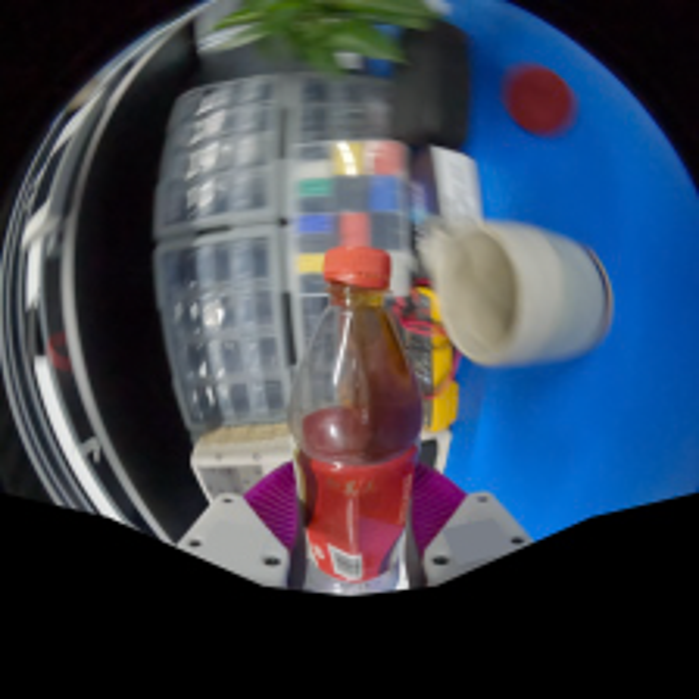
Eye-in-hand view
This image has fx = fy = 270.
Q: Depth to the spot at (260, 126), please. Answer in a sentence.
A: The distance between the lens and the spot at (260, 126) is 0.263 meters.
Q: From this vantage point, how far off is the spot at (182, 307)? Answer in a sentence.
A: From the lens, the spot at (182, 307) is about 0.309 meters away.
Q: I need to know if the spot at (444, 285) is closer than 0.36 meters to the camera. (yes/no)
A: yes
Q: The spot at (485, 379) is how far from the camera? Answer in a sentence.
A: Relative to the camera, the spot at (485, 379) sits at a depth of 0.273 meters.
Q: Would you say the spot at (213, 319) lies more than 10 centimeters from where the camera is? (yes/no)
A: yes
